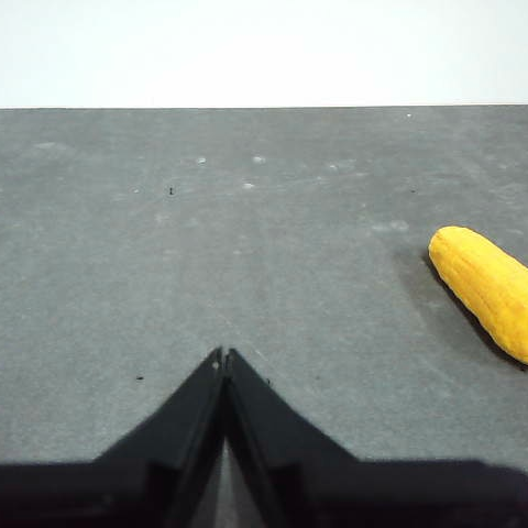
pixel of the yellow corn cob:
[501, 293]
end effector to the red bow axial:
no red bow in view
